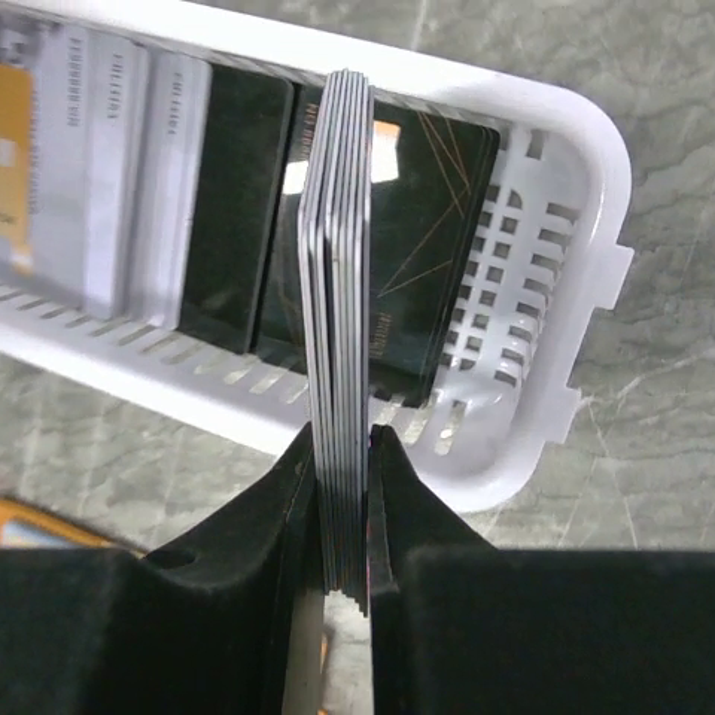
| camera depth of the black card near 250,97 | 188 mm |
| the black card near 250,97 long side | 84 mm |
